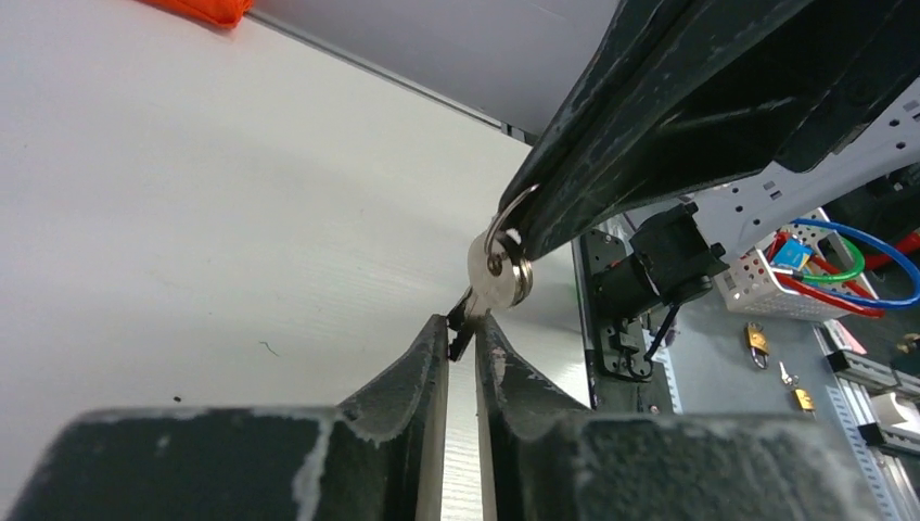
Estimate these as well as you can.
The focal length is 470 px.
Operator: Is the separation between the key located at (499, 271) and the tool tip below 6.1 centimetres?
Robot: Yes
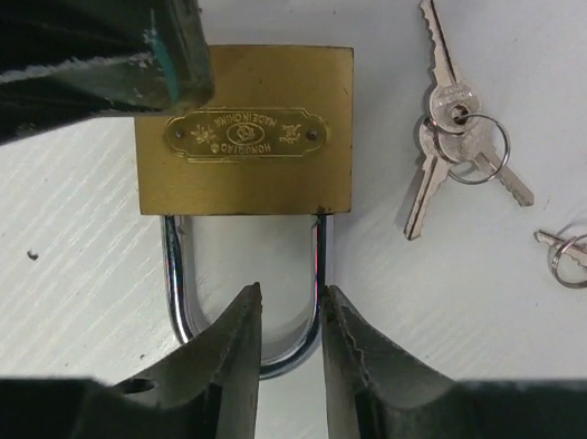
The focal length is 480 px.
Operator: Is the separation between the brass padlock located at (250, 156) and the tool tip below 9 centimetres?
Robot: Yes
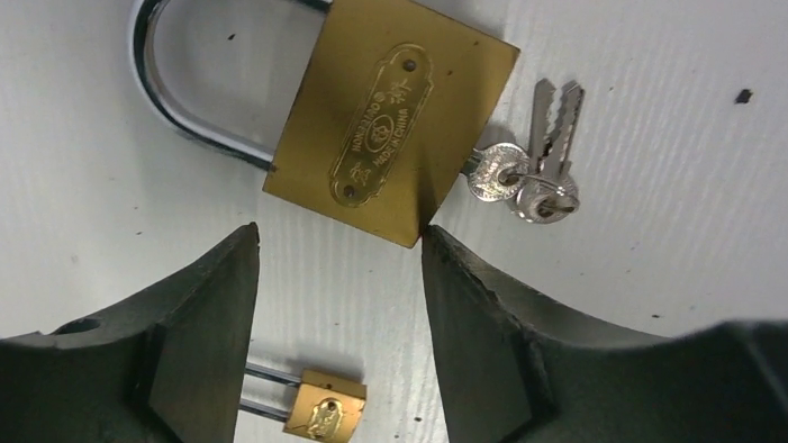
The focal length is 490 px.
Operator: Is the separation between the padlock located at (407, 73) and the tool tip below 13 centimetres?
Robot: Yes
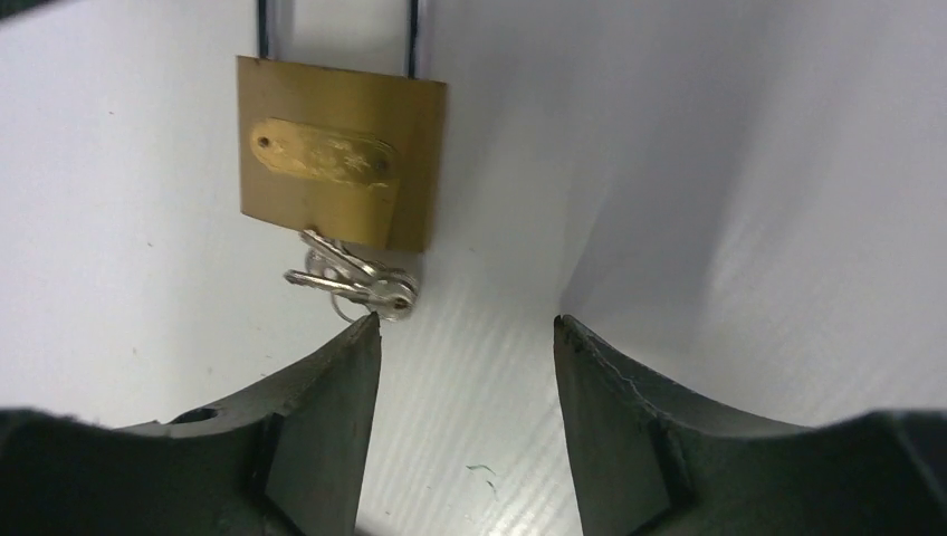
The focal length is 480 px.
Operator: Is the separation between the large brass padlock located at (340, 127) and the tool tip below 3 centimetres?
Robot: No
